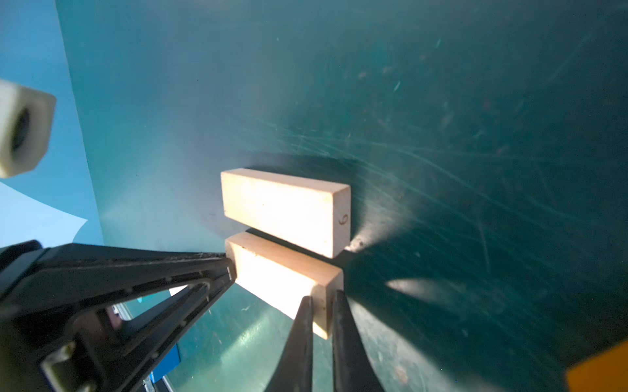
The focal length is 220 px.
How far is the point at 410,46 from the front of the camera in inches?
2.69

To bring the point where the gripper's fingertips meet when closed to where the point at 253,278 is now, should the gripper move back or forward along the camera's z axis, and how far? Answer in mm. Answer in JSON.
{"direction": "forward", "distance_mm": 21}

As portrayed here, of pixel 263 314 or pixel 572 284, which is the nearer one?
pixel 572 284

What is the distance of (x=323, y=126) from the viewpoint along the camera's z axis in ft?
0.304

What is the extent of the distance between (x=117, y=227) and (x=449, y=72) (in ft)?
1.709

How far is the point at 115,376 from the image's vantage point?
90mm

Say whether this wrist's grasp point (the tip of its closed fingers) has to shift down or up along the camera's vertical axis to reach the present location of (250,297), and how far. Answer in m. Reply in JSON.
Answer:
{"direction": "down", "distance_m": 0.025}

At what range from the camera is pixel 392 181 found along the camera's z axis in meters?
0.079

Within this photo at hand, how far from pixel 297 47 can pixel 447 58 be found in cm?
5.9

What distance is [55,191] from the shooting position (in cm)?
45.8

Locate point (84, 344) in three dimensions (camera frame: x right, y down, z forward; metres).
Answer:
(-0.089, 0.059, 0.085)

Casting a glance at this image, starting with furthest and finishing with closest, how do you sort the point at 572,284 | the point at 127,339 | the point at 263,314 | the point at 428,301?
the point at 263,314
the point at 127,339
the point at 428,301
the point at 572,284

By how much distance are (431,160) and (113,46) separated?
13.34 inches

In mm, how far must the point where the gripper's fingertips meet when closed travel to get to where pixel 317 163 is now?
57

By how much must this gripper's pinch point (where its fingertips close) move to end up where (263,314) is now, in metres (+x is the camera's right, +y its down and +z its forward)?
(-0.034, 0.033, 0.051)

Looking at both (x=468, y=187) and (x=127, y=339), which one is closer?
(x=468, y=187)

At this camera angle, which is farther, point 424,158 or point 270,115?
point 270,115

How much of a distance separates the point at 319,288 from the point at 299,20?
0.103 m

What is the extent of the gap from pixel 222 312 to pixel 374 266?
0.156 meters

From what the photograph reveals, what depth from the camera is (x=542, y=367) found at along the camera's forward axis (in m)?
0.062

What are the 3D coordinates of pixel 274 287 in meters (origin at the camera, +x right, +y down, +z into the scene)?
(-0.020, 0.049, 0.106)

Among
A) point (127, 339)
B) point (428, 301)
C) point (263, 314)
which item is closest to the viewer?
point (428, 301)

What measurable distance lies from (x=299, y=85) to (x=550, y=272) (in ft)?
0.329

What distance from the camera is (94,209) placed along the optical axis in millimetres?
498

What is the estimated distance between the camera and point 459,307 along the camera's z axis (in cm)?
7.2

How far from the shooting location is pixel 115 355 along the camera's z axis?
3.71 inches

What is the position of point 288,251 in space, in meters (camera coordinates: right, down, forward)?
(-0.014, 0.034, 0.111)
